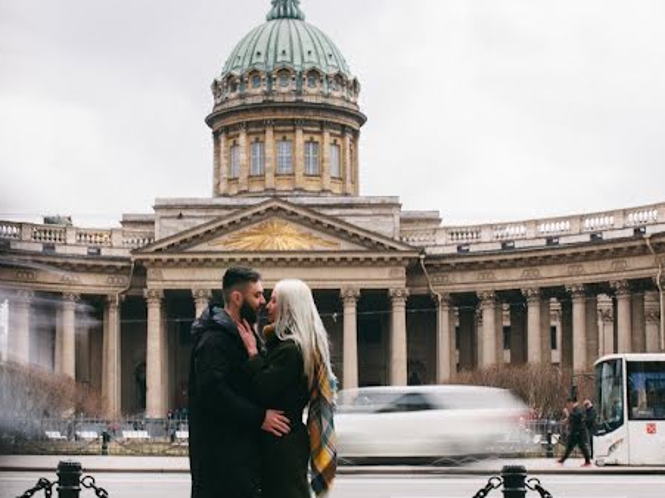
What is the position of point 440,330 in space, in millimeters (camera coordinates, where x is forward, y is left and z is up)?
(76247, -6486, -4952)

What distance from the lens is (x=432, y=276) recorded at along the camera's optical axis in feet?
250

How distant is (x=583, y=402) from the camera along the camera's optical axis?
1496 inches

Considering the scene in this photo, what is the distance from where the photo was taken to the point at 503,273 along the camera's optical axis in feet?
243

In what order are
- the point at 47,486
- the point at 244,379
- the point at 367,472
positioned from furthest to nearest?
the point at 367,472 → the point at 244,379 → the point at 47,486

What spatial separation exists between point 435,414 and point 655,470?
23.5ft

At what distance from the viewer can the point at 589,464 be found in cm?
3503

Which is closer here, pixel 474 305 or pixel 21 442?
pixel 21 442

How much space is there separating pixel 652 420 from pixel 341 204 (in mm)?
45382

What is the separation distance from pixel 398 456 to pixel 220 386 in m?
23.7

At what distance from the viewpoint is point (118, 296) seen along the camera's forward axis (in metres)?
74.7

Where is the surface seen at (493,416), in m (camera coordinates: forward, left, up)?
(31.38, -4.00, -4.17)

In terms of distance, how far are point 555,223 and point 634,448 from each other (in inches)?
1591

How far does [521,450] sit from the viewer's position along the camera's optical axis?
3710 cm

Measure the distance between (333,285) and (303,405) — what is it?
2587 inches

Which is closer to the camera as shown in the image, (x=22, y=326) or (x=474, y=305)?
(x=22, y=326)

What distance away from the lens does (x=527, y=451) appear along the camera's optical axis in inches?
1634

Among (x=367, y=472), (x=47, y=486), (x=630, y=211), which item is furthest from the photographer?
(x=630, y=211)

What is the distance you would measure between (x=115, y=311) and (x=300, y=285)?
66170 mm

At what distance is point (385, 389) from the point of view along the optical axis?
31.7m

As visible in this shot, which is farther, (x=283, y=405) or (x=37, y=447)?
(x=283, y=405)

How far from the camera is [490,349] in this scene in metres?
73.3

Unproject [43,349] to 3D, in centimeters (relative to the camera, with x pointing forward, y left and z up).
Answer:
(333, 77, -27)
